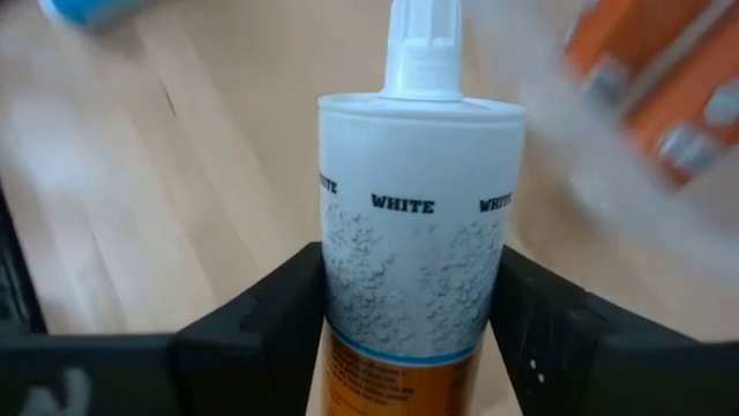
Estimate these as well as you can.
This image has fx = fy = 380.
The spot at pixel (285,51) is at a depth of 0.344 m.
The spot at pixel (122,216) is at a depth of 0.370 m.
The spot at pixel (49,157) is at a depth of 0.413 m.
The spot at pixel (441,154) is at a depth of 0.074 m.
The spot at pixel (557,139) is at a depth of 0.275 m.
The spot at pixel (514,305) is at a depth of 0.087 m.
